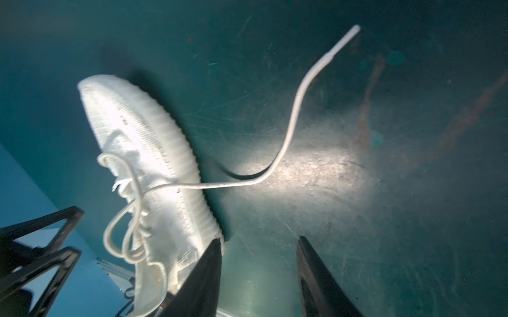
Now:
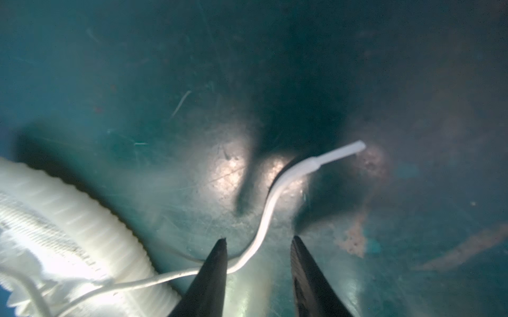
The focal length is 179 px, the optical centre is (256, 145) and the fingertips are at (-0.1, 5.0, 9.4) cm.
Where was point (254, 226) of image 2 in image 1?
[284, 130]
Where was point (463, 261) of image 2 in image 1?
[452, 143]
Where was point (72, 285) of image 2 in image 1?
[152, 178]
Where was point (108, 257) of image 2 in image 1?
[177, 159]
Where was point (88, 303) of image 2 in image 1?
[161, 193]
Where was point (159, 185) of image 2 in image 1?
[220, 100]
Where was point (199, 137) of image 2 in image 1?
[252, 52]
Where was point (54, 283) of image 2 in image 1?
[143, 173]
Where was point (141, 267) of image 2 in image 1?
[196, 178]
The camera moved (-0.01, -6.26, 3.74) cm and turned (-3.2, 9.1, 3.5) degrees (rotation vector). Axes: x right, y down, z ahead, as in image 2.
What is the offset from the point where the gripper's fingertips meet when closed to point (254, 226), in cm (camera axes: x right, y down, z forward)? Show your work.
In image 1: (284, 130)
Lens distortion: small
With the camera's turn undone = (284, 130) rotated by (3.2, -9.1, -3.5) degrees = (254, 119)
Parallax in y = 119 − 226 = -107 px
Pixels from centre = 119 − 145 = -26 px
Depth = (focal length × move down − pixels from centre × move ahead) ÷ parallax = (179 × (-6.26) − (-26) × 3.74) ÷ (-107) = (-1120.54 − (-97.24)) ÷ (-107) = -1023.3 ÷ (-107) = 9.6 cm
Right of the camera ≈ -0.1 cm
Down from the camera ≈ 4.1 cm
Offset = (right, down, depth) − fingertips = (-0.1, 4.1, 9.6) − (-0.1, 5.0, 9.4) = (0.0, -0.9, 0.2) cm
Between the fingers? maybe
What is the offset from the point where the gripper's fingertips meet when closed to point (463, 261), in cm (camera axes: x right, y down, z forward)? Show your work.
In image 1: (452, 143)
Lens distortion: small
With the camera's turn undone = (452, 143) rotated by (3.2, -9.1, -3.5) degrees = (398, 124)
Parallax in y = 124 − 261 = -137 px
Pixels from centre = 124 − 145 = -21 px
Depth = (focal length × move down − pixels from centre × move ahead) ÷ parallax = (179 × (-6.26) − (-21) × 3.74) ÷ (-137) = (-1120.54 − (-78.54)) ÷ (-137) = -1042 ÷ (-137) = 7.6 cm
Right of the camera ≈ 8.8 cm
Down from the camera ≈ 4.7 cm
Offset = (right, down, depth) − fingertips = (8.8, 4.7, 7.6) − (-0.1, 5.0, 9.4) = (8.9, -0.3, -1.8) cm
Between the fingers? no
